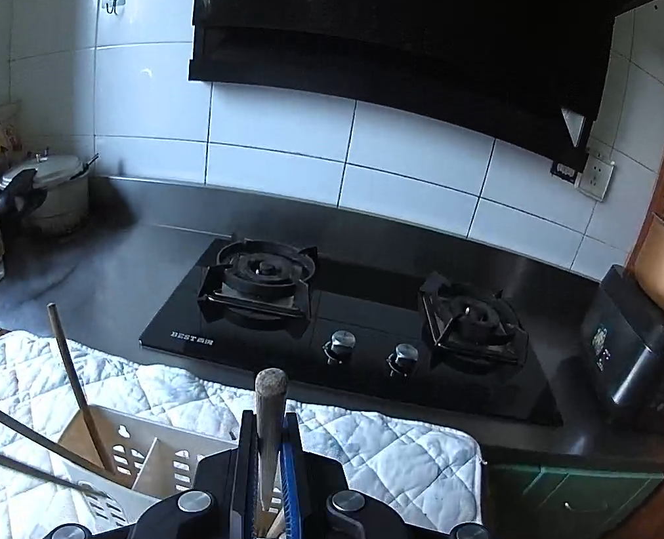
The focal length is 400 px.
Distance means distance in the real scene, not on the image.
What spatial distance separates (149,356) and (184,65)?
67.7cm

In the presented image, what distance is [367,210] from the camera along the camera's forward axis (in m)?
0.96

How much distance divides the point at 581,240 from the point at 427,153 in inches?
18.98

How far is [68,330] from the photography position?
22.21 inches

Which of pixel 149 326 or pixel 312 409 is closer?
pixel 312 409

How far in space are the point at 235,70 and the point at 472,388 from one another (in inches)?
30.25

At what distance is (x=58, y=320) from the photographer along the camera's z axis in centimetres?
25.5

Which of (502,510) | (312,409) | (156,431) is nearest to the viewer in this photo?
(156,431)

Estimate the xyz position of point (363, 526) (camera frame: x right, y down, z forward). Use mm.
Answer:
(8, 50, 68)

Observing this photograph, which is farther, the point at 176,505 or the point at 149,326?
the point at 149,326

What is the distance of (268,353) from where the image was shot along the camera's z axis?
0.62 m

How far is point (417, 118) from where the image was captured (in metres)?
0.86

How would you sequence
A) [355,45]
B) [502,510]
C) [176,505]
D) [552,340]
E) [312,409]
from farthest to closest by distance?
[552,340] > [355,45] > [502,510] > [312,409] > [176,505]

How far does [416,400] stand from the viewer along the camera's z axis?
0.59m

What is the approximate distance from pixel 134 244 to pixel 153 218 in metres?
0.13

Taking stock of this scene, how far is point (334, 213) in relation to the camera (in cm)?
94.7

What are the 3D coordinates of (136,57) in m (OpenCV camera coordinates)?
(-0.445, -0.540, 0.808)

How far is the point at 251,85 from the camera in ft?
2.77

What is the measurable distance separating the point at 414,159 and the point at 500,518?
0.78m

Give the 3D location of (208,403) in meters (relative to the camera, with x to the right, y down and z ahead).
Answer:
(-0.155, 0.169, 0.474)

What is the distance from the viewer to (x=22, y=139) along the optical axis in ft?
2.93

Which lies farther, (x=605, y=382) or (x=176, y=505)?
(x=605, y=382)

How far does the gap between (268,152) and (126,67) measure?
42.8cm
